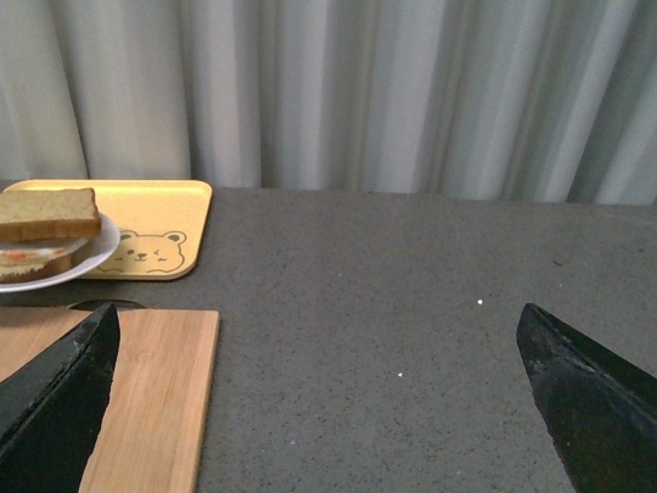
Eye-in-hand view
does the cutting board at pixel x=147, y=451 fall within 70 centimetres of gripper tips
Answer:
Yep
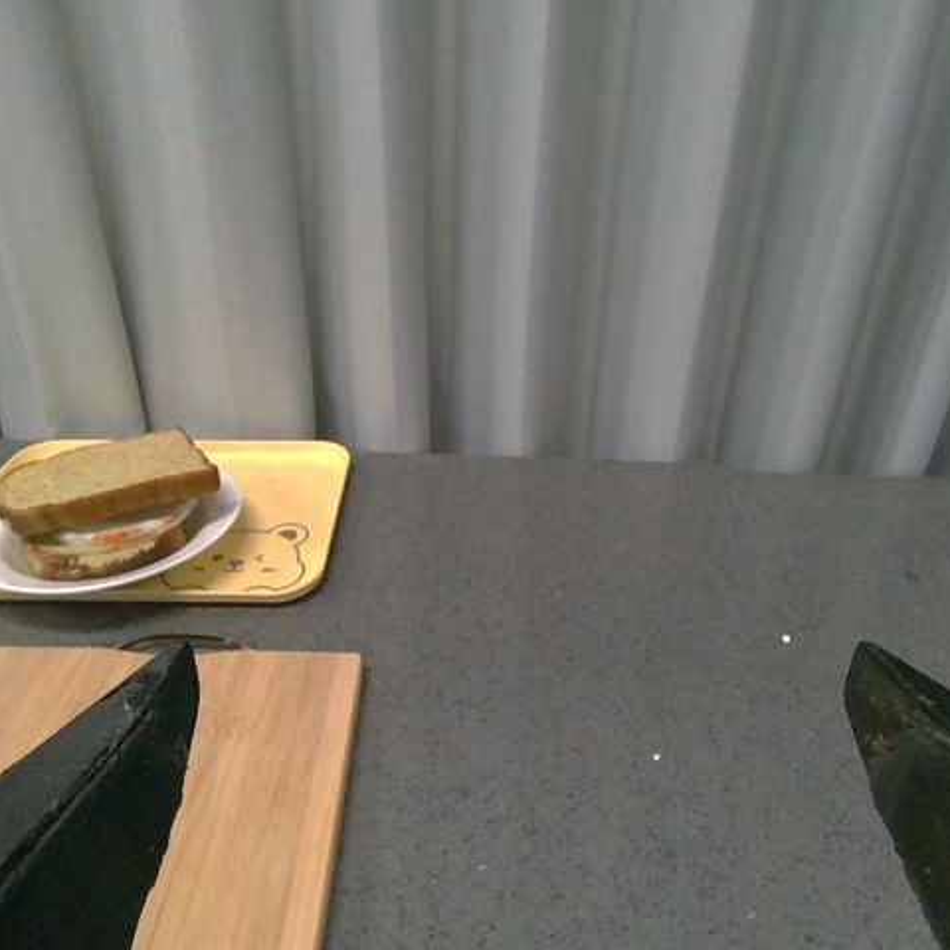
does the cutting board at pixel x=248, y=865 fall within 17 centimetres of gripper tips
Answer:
Nope
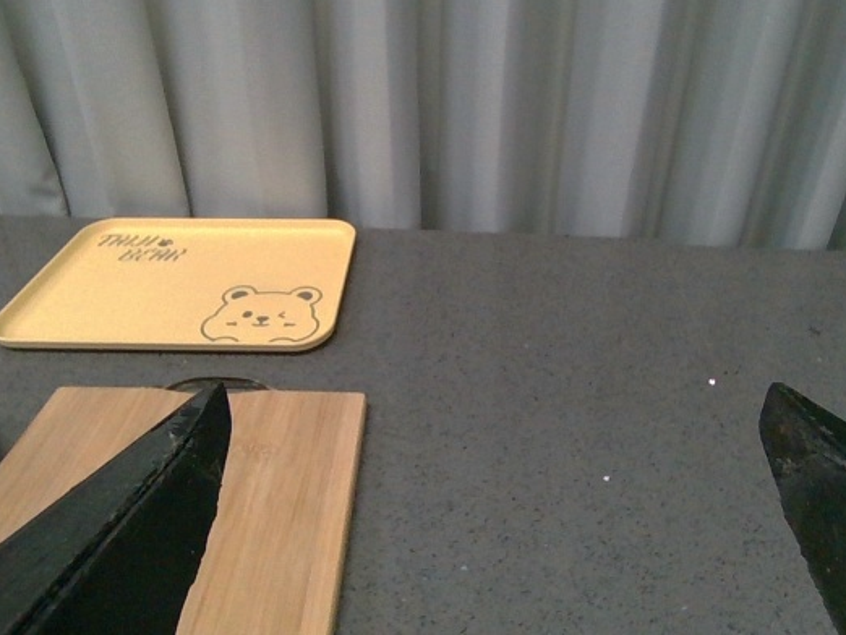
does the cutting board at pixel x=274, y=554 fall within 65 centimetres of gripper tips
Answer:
Yep
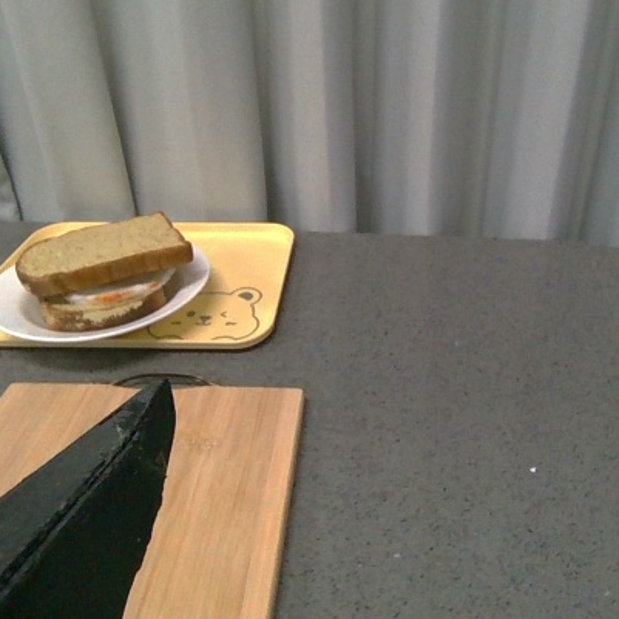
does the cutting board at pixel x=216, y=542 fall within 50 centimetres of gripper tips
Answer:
Yep
